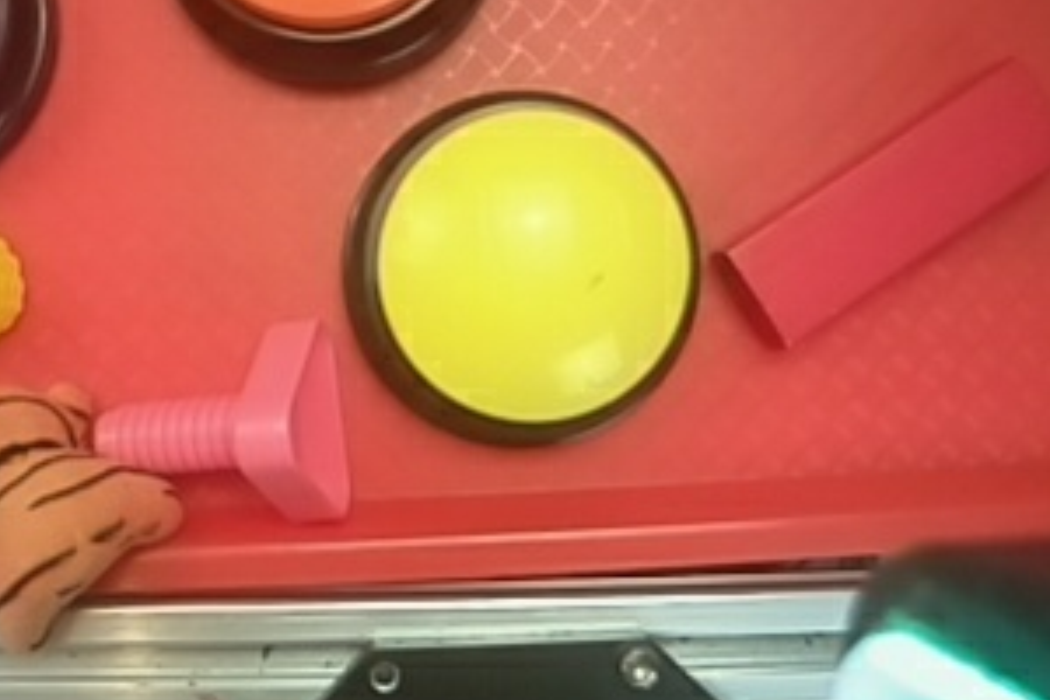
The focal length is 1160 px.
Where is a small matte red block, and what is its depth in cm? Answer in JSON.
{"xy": [995, 138], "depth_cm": 30.2}
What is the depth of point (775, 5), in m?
0.313
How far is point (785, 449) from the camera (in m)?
0.306
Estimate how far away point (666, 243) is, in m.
0.278
